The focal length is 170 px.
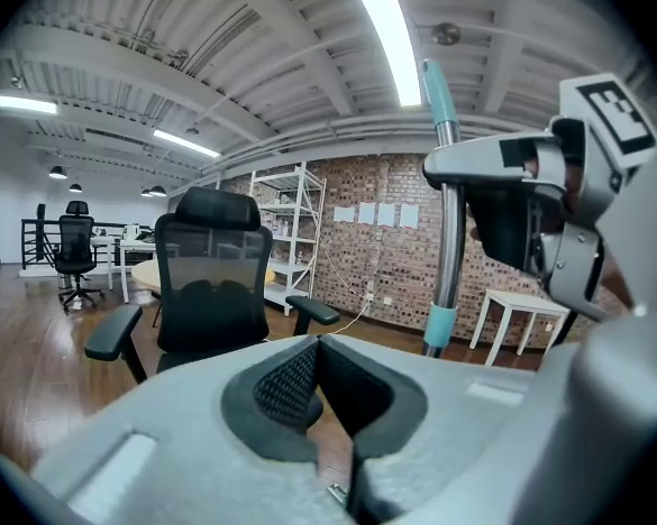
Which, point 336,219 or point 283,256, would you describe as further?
point 283,256

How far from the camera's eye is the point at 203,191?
0.57 m

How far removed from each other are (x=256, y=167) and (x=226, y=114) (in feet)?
5.00

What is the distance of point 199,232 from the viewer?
1.917 ft

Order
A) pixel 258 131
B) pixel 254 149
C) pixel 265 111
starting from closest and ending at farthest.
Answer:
1. pixel 265 111
2. pixel 258 131
3. pixel 254 149

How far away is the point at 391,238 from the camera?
85.31 inches

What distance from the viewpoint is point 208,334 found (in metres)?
0.59

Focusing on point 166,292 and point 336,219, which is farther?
point 336,219

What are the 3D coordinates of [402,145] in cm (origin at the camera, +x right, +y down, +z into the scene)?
(106.8, -164.6, 200.1)

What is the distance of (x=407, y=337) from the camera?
2.00 meters

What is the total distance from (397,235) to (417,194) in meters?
0.60

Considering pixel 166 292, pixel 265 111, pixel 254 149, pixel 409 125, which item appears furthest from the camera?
pixel 254 149

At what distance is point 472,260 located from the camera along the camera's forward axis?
5.741ft

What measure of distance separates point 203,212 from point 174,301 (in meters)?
0.38

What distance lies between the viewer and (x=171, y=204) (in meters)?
4.68

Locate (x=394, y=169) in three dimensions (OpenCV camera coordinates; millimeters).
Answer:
(926, -1269, 2082)

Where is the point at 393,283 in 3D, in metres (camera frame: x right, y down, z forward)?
(0.866, 0.279, 2.181)

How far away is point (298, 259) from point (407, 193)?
1.82 metres

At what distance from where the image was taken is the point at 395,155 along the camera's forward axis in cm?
205.8

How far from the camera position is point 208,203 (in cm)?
58.1

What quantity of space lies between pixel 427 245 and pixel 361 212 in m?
0.99

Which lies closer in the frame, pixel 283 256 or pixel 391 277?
pixel 391 277

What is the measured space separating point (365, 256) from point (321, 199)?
3.655ft
